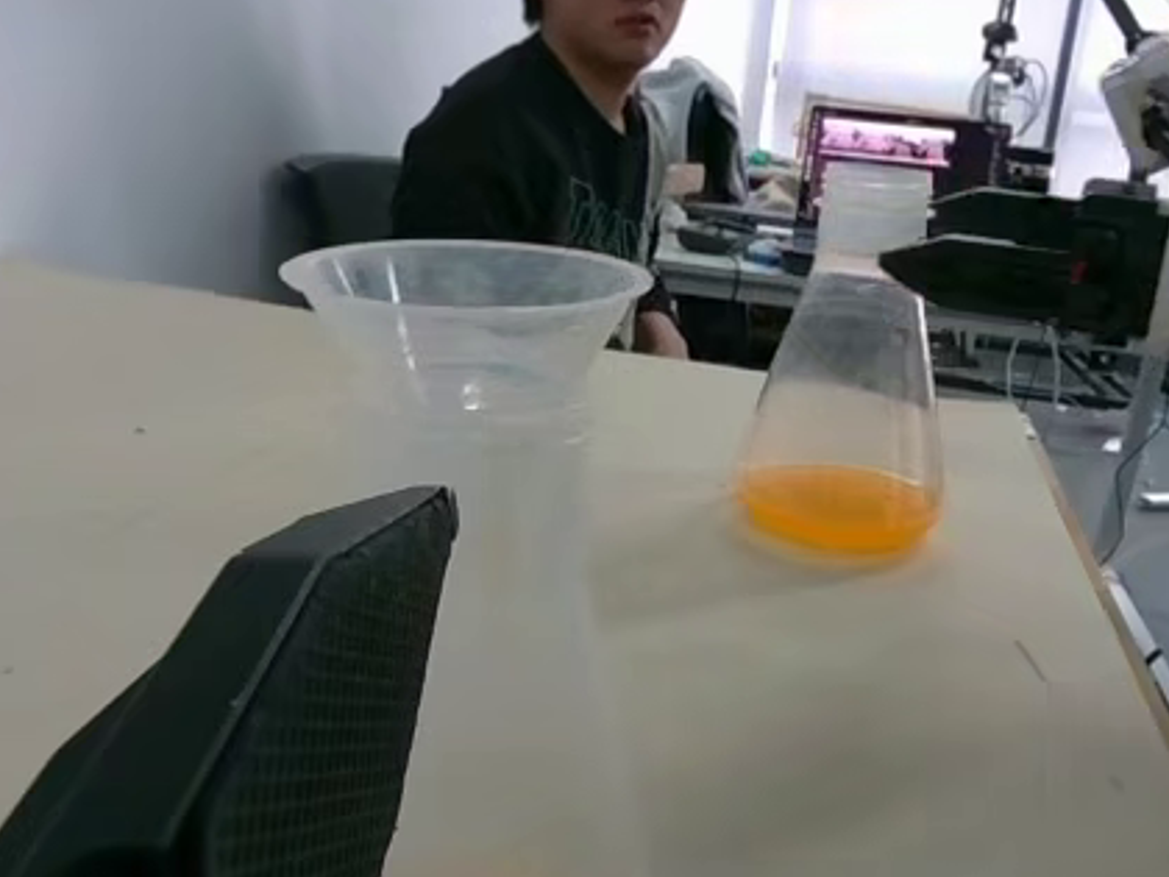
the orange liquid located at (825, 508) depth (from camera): 43.5 cm
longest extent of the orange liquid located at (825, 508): 8.0 cm
